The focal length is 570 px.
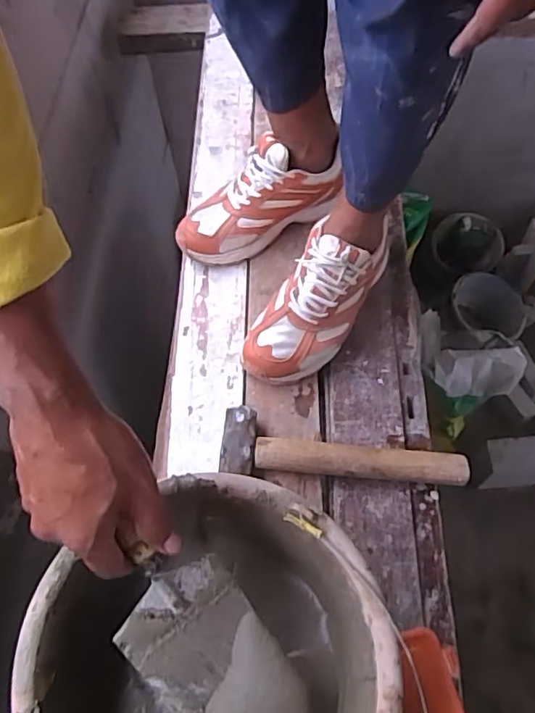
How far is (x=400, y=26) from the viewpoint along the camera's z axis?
44.0cm

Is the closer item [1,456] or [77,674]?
[77,674]

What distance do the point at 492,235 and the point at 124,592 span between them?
1.850 m

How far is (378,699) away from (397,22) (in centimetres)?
50.9

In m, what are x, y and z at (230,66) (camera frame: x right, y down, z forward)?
(-0.067, -0.528, 1.036)

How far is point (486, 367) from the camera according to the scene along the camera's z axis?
144.7cm

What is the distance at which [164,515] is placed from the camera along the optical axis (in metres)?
0.395

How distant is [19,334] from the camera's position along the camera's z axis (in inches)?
12.33

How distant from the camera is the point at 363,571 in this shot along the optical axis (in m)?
0.451

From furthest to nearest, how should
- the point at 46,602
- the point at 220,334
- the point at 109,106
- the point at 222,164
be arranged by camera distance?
the point at 109,106
the point at 222,164
the point at 220,334
the point at 46,602

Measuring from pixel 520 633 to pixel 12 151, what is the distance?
5.804ft

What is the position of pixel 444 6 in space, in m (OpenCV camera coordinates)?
(0.130, -0.257, 0.417)

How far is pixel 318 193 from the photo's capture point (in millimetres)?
802

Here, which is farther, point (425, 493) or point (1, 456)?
point (1, 456)

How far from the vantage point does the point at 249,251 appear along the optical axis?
2.694 feet

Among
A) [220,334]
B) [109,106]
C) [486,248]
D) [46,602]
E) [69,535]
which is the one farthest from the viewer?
[486,248]

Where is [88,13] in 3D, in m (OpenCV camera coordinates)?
(-0.358, -0.688, 1.141)

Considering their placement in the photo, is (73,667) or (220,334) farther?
(220,334)

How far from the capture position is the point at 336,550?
0.456m

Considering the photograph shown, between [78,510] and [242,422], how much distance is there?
336 mm

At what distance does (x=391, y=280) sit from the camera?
0.814m

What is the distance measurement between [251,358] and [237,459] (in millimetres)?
128

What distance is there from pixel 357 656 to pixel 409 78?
1.590 feet
